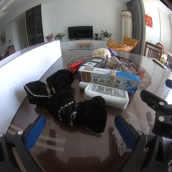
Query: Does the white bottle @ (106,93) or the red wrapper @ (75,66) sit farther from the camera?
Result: red wrapper
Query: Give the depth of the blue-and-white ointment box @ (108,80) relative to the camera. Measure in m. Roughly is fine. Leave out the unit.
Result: 0.17
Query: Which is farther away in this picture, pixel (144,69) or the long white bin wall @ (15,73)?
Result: pixel (144,69)
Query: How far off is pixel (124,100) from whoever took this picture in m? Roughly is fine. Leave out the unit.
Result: 0.13
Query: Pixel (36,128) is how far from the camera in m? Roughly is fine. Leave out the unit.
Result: 0.07
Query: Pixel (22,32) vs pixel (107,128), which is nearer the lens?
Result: pixel (107,128)
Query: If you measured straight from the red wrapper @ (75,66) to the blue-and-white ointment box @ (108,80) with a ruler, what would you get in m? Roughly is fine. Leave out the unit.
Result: 0.13
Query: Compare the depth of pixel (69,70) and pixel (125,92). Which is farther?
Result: pixel (69,70)
